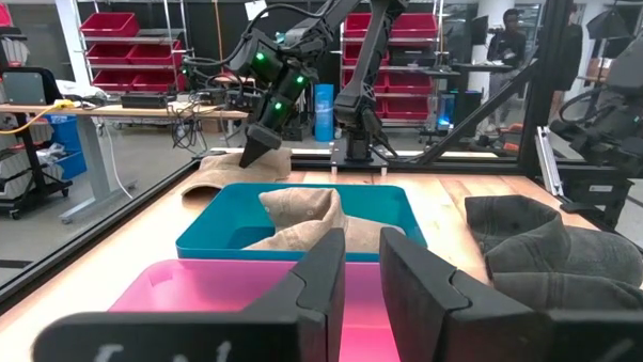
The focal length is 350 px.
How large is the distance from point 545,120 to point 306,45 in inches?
20.61

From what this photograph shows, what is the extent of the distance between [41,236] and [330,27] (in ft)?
9.484

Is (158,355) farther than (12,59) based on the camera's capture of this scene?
No

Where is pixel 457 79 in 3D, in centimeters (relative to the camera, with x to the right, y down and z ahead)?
(181.0, -134.6, 454.0)

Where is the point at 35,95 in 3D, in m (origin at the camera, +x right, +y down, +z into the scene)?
(-1.826, -0.546, 2.252)

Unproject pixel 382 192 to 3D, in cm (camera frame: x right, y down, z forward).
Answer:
(8.8, 1.7, 49.4)

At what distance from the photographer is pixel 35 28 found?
13.935 feet

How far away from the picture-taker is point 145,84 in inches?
152.73

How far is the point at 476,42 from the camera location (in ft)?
14.513

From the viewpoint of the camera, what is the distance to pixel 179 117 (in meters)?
2.041

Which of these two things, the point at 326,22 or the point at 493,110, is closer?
the point at 326,22

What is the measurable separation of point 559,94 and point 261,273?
0.735m

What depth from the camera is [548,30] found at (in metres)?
0.652

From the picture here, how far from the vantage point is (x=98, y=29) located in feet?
13.727

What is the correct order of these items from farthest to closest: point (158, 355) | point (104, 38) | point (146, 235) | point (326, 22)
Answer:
point (104, 38) → point (326, 22) → point (146, 235) → point (158, 355)

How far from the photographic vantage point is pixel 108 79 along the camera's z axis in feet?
13.553

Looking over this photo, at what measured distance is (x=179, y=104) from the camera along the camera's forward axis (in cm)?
220.1

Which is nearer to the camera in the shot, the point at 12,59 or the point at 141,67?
the point at 12,59

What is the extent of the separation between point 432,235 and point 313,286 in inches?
18.32

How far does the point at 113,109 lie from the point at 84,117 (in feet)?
2.682

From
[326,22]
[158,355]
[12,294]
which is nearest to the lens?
[158,355]

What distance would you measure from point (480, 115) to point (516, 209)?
328 mm

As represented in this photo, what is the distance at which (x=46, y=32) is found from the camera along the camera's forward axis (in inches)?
170.06
